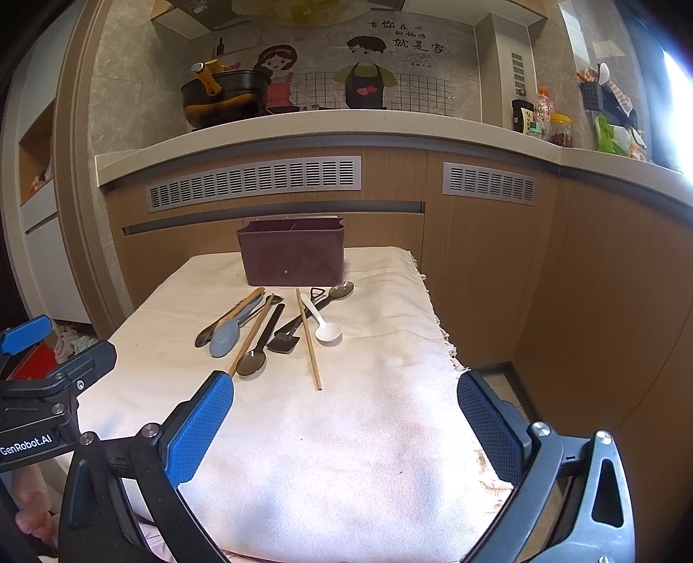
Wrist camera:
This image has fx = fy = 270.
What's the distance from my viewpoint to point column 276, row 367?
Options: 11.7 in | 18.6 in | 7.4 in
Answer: 11.7 in
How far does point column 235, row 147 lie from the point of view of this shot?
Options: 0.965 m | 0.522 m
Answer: 0.522 m
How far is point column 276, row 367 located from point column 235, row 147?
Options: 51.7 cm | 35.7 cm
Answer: 51.7 cm
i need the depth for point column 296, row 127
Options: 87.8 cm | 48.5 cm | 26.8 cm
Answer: 48.5 cm
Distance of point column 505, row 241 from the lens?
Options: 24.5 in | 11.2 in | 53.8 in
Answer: 24.5 in
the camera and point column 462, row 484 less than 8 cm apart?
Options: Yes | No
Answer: No
